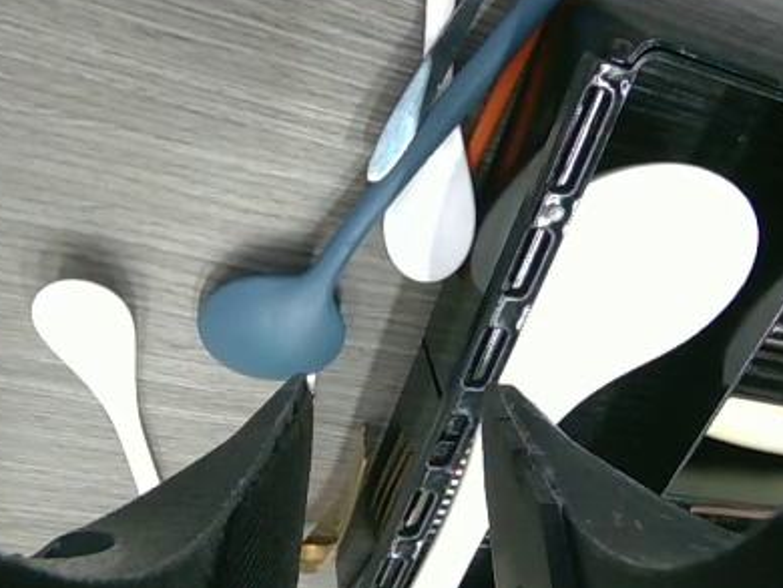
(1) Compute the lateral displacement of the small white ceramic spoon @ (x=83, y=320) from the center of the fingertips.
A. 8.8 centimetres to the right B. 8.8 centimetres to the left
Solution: B
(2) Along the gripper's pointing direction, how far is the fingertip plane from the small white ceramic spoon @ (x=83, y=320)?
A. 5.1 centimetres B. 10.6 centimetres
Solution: A
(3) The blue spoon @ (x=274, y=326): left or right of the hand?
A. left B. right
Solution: A
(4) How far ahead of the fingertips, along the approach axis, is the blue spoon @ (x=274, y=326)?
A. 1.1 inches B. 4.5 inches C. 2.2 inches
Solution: C
